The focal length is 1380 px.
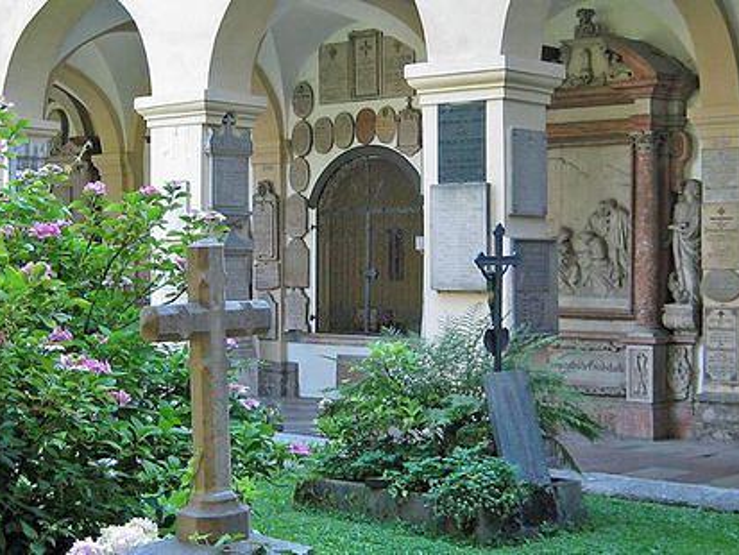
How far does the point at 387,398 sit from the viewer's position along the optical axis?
7888 mm

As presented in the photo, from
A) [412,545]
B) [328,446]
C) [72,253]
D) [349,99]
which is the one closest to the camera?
[72,253]

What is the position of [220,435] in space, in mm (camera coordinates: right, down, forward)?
(-499, 533, 4668)

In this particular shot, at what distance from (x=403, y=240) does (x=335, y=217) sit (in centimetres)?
113

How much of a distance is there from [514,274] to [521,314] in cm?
26

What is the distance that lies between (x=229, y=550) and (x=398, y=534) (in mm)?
2822

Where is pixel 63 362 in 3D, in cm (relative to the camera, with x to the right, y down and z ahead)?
(-102, 28, 466)

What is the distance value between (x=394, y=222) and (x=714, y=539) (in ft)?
26.5

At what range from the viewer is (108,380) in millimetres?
4876

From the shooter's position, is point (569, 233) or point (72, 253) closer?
point (72, 253)

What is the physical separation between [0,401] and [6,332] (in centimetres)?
25

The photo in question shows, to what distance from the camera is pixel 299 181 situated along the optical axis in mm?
15661

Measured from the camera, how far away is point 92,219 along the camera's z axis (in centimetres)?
550

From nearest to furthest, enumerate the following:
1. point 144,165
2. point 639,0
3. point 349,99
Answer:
1. point 639,0
2. point 349,99
3. point 144,165

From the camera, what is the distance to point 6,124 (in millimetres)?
5465

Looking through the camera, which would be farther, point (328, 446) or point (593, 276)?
point (593, 276)

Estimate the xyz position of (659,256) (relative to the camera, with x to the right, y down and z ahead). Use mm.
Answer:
(2620, -186, 12337)

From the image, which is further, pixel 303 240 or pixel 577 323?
pixel 303 240

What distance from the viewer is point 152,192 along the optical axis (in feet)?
18.0

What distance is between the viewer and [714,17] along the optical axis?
1156cm

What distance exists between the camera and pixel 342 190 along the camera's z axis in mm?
15401

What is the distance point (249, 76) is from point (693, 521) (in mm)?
5494

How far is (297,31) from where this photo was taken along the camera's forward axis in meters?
15.2
